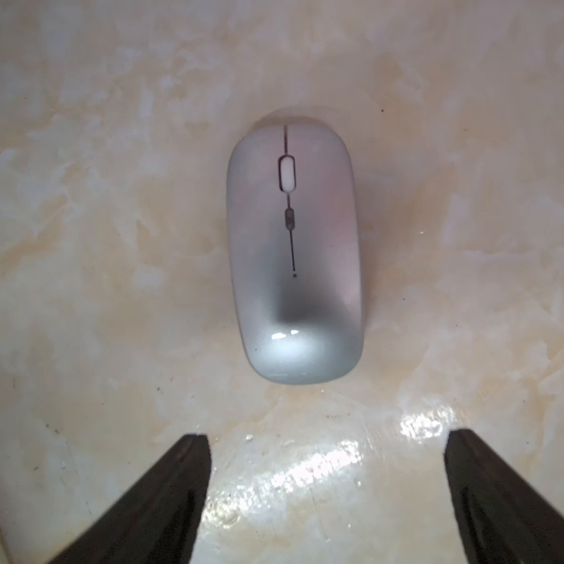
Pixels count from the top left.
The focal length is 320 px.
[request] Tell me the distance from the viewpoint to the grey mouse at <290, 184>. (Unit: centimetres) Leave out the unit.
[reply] 13.4
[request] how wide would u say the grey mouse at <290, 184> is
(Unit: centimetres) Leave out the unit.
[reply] 5.6
